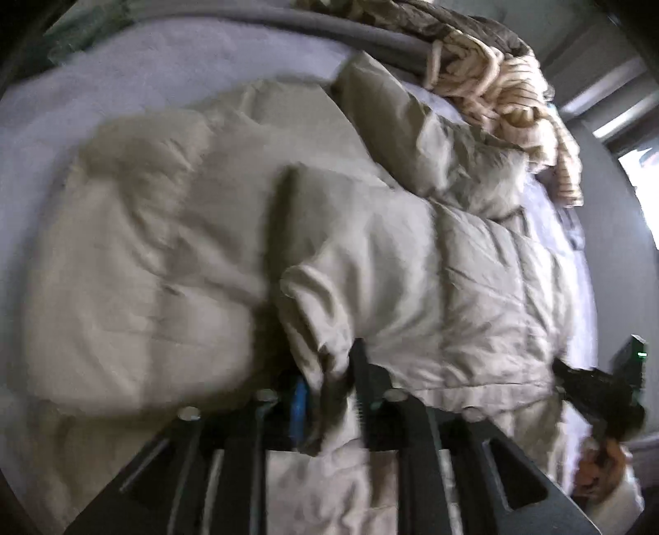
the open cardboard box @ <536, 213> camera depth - not found
